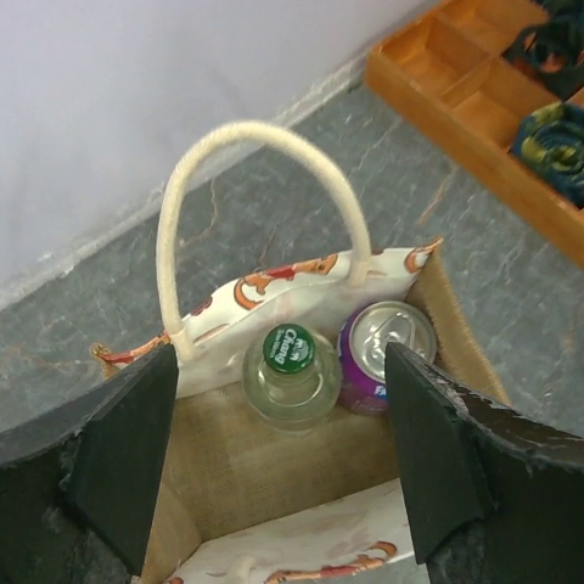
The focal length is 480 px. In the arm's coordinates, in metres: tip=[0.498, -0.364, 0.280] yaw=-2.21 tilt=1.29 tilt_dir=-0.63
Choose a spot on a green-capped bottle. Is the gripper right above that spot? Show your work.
Green-capped bottle: pixel (288, 364)
Spot straight below the gripper: (289, 422)
Offset right in the image ≈ 0.001 m
Offset up in the image ≈ 0.021 m
Image right, in the arm's axes = (cos(yaw), sin(yaw)) = (cos(-2.21), sin(-2.21)) = (-0.597, -0.803)
Image up, in the arm's axes = (-sin(yaw), cos(yaw)) = (0.803, -0.597)
Move = offset right * image right + offset up * image up = 0.001 * (-0.597, -0.803) + 0.021 * (0.803, -0.597) = (0.016, -0.013) m
Target = tip + move = (0.498, -0.364) + (0.016, -0.013) = (0.514, -0.377) m
Length of the move = sqrt(0.016^2 + (-0.013)^2) = 0.021 m
Lined up (within 0.02 m)? 0.021 >= 0.02, so no
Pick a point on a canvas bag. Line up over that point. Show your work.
Canvas bag: pixel (241, 469)
Spot straight below the gripper: (289, 422)
Offset right in the image ≈ -0.041 m
Offset up in the image ≈ -0.020 m
Image right, in the arm's axes = (cos(yaw), sin(yaw)) = (cos(-2.21), sin(-2.21)) = (-0.597, -0.803)
Image up, in the arm's axes = (-sin(yaw), cos(yaw)) = (0.803, -0.597)
Move = offset right * image right + offset up * image up = -0.041 * (-0.597, -0.803) + (-0.020) * (0.803, -0.597) = (0.008, 0.045) m
Target = tip + move = (0.498, -0.364) + (0.008, 0.045) = (0.506, -0.319) m
Length of the move = sqrt(0.008^2 + 0.045^2) = 0.046 m
Already lined up (within 0.02 m)? 0.046 >= 0.02, so no
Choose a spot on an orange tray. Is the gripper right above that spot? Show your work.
Orange tray: pixel (504, 195)
Spot straight below the gripper: (289, 422)
Offset right in the image ≈ 0.205 m
Offset up in the image ≈ 0.224 m
Image right, in the arm's axes = (cos(yaw), sin(yaw)) = (cos(-2.21), sin(-2.21)) = (-0.597, -0.803)
Image up, in the arm's axes = (-sin(yaw), cos(yaw)) = (0.803, -0.597)
Move = offset right * image right + offset up * image up = 0.205 * (-0.597, -0.803) + 0.224 * (0.803, -0.597) = (0.057, -0.298) m
Target = tip + move = (0.498, -0.364) + (0.057, -0.298) = (0.555, -0.662) m
Length of the move = sqrt(0.057^2 + (-0.298)^2) = 0.303 m
Lined up (within 0.02 m)? 0.303 >= 0.02, so no
